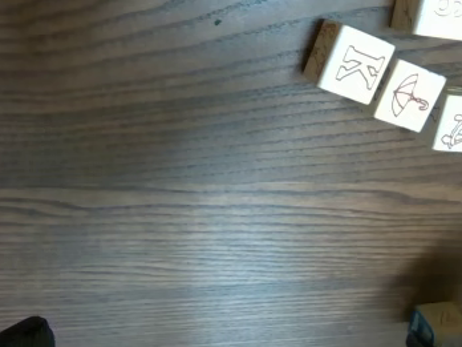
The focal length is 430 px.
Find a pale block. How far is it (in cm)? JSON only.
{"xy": [347, 64], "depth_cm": 20.0}
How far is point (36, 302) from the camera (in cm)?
25.7
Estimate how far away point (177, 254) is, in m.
0.262
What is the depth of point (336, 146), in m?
0.251
